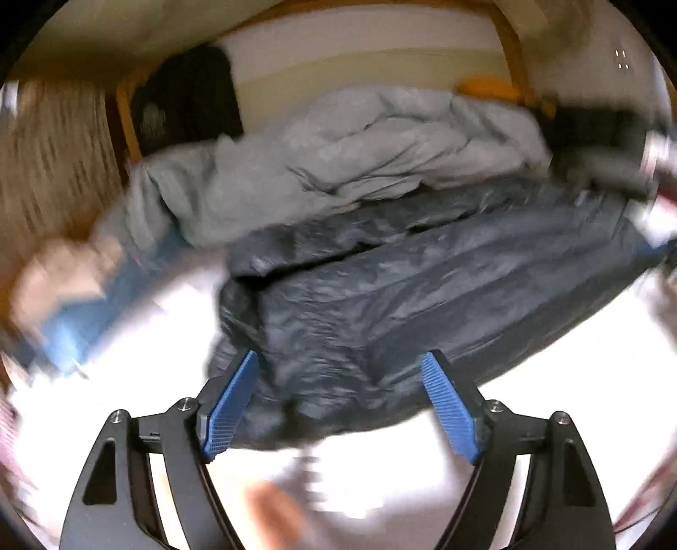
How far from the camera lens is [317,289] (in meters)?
0.223

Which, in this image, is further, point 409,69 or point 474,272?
point 409,69

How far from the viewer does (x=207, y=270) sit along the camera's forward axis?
0.460 m

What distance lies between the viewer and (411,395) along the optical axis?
139 mm

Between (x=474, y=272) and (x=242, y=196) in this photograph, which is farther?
(x=242, y=196)

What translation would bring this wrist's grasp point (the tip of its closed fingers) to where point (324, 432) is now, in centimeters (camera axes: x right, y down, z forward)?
(-0.7, 5.9, 1.1)

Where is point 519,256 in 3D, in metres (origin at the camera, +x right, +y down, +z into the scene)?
(0.166, -0.022, 0.193)

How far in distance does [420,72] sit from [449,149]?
0.748 m

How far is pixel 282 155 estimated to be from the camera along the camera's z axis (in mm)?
625

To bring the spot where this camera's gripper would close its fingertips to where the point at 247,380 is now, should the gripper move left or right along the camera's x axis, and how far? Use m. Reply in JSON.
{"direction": "left", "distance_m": 0.036}

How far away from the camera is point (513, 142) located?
1.888ft

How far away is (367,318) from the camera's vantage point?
194mm

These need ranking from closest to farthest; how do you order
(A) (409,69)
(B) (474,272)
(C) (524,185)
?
1. (B) (474,272)
2. (C) (524,185)
3. (A) (409,69)

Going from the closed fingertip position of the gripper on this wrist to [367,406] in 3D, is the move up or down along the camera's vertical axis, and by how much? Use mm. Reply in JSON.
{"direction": "down", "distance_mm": 39}

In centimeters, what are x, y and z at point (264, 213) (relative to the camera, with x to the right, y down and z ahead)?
(-16.1, -15.2, 54.9)

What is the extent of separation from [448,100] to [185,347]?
96.7cm

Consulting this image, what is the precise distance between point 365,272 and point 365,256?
2.3 cm

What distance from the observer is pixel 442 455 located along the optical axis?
0.369 feet

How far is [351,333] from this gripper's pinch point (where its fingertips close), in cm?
5.8

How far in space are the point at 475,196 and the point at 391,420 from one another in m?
0.314

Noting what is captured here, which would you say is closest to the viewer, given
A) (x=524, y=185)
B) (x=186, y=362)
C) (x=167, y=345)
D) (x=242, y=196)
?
(x=186, y=362)

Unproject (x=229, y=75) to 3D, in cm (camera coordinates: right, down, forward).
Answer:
(-46.4, -89.1, 79.1)

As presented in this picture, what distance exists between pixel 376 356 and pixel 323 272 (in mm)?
97

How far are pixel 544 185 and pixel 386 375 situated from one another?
42.3 centimetres

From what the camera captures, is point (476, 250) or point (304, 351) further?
point (476, 250)

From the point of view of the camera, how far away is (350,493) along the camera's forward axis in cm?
10.7

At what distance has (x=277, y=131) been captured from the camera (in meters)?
0.656
